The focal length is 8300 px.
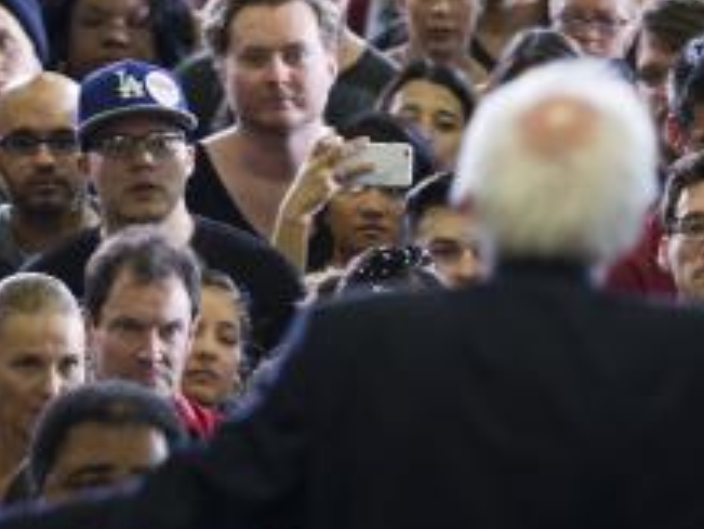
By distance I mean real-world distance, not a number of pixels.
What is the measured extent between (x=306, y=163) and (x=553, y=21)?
8.33 ft

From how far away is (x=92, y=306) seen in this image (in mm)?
15729

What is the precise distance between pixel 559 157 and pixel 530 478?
39cm

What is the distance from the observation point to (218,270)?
667 inches

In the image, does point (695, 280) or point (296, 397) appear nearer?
point (296, 397)

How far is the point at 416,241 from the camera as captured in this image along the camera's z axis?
1679cm

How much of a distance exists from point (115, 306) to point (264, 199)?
3.05 m

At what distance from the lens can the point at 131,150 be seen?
17402mm

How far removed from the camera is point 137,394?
13551mm

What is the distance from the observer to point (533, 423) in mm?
9934

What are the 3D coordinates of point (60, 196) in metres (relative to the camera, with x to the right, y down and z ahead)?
(-0.63, -0.15, 18.02)

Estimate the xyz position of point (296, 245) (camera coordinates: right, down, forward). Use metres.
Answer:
(-0.12, -0.04, 17.91)

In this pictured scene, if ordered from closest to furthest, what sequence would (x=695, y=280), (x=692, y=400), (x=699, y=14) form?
1. (x=692, y=400)
2. (x=695, y=280)
3. (x=699, y=14)

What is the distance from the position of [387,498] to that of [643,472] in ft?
1.03

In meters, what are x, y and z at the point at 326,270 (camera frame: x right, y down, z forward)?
(-0.05, 0.01, 17.45)

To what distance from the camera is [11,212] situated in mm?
18184

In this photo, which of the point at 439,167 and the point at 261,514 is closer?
the point at 261,514

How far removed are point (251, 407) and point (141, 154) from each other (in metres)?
7.28

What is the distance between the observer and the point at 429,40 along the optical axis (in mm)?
20544

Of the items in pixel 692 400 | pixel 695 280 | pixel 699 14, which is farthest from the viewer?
pixel 699 14

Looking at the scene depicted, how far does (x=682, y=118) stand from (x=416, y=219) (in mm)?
846

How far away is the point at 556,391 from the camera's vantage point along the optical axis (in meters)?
9.93

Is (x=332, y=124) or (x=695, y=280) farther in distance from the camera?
(x=332, y=124)
